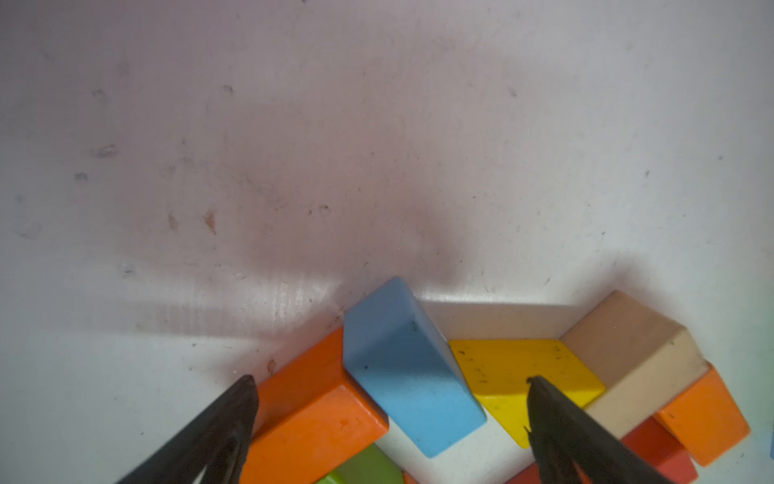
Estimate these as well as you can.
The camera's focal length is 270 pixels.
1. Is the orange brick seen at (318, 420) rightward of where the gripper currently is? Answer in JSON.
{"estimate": false}
